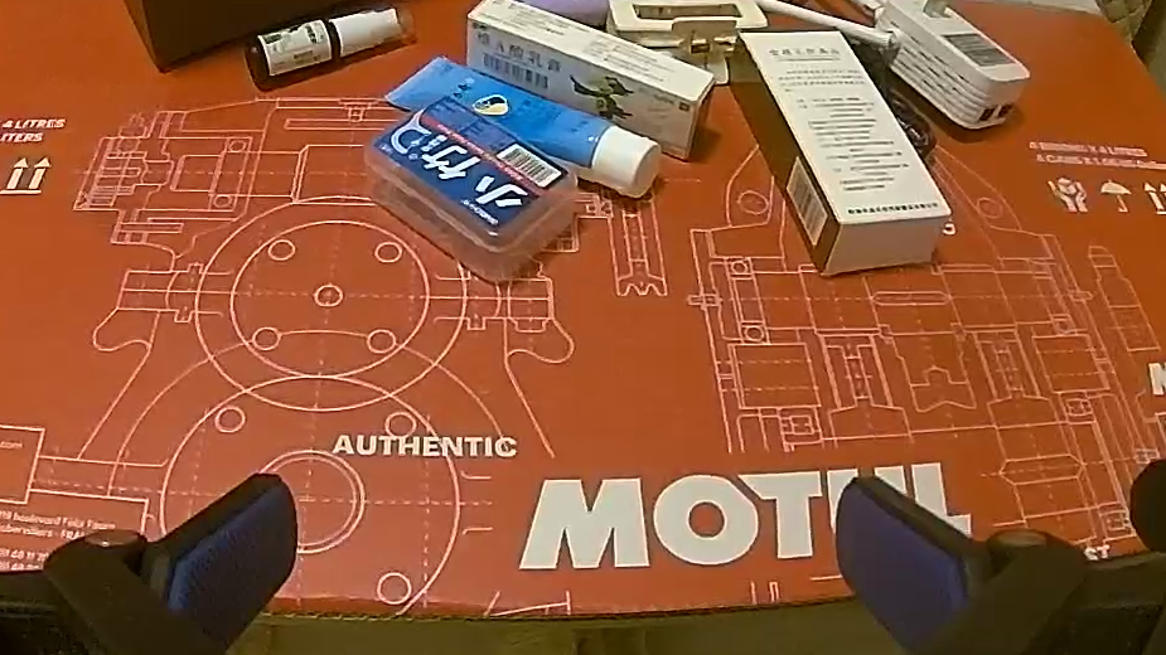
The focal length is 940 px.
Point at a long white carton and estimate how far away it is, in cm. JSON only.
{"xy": [637, 87], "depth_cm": 44.1}
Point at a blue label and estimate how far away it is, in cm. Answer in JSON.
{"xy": [448, 150], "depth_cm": 40.5}
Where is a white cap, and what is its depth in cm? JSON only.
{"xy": [623, 161], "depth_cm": 42.0}
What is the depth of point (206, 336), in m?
0.367
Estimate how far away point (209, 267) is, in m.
0.390
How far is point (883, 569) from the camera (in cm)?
12.1
